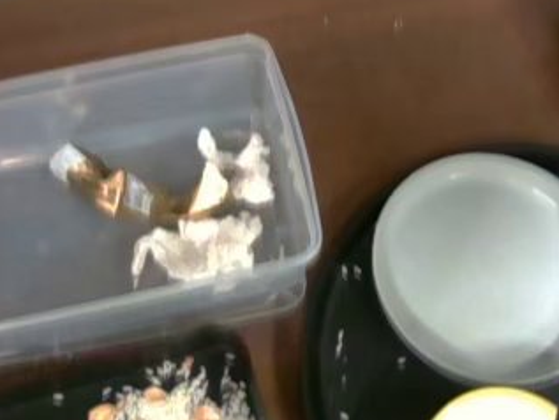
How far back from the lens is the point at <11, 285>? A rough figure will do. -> Roughly 18 in from the viewpoint.
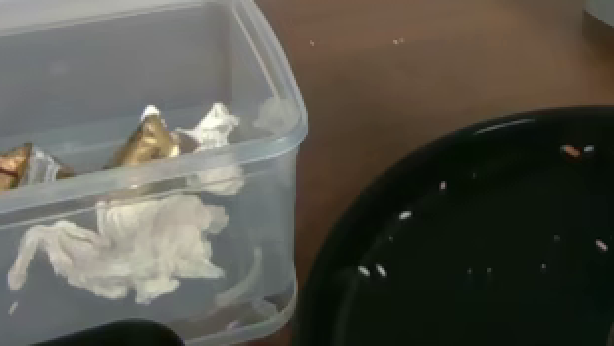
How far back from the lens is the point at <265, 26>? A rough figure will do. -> Roughly 13 in from the viewpoint.
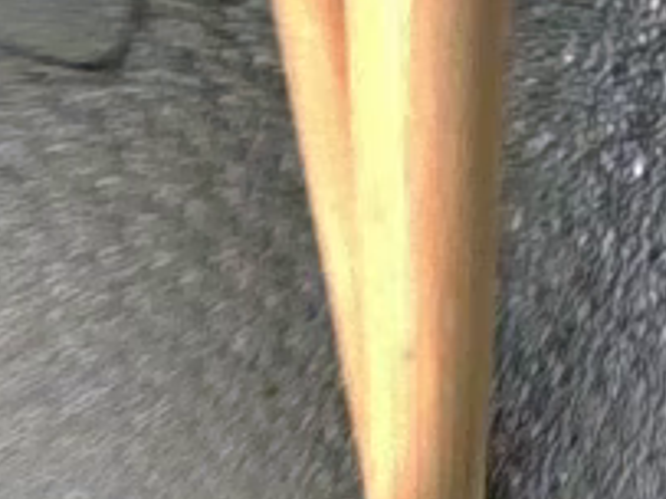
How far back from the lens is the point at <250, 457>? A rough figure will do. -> Roughly 4 in from the viewpoint.
